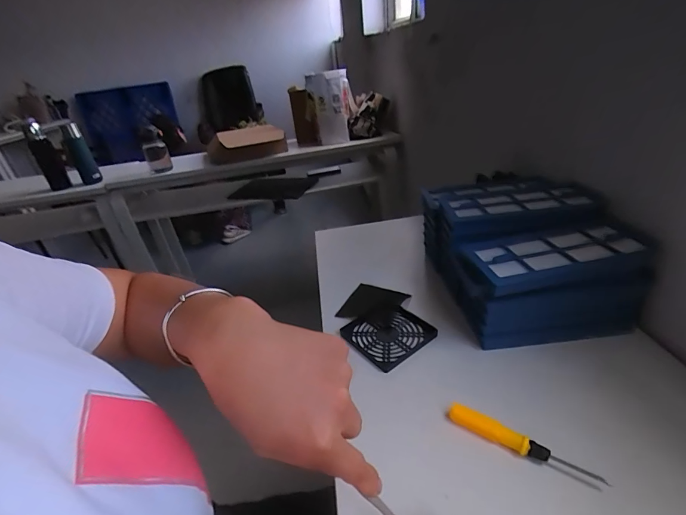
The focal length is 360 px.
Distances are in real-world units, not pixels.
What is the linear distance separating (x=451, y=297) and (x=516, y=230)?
13.9 centimetres

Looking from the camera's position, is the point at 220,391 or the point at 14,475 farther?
the point at 220,391

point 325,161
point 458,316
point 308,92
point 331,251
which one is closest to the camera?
point 458,316

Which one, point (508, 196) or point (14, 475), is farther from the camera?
point (508, 196)

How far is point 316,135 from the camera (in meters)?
1.530

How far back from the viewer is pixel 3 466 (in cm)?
16.0

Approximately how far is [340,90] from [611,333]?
1.216 meters

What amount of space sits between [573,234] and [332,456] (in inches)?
16.30

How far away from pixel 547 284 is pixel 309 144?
4.479 ft

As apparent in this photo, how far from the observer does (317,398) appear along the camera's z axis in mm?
207

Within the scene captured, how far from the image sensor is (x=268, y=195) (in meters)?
1.577

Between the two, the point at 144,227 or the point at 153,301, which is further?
the point at 144,227

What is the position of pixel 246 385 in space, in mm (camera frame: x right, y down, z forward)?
(-57, 76, 211)

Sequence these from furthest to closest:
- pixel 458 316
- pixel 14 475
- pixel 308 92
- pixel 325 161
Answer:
pixel 325 161 → pixel 308 92 → pixel 458 316 → pixel 14 475

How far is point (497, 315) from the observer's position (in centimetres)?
42.4

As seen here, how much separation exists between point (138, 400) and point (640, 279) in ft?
1.685

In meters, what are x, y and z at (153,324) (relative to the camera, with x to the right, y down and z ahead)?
(-0.157, 0.055, 0.294)

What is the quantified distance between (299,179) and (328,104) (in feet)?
1.232

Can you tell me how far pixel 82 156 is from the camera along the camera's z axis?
1.371 metres

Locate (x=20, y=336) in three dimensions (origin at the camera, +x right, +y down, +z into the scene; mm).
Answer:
(-193, 47, 213)

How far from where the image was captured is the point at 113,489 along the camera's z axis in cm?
19.2

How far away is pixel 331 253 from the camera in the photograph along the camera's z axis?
726 millimetres

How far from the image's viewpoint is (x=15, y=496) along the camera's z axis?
157mm
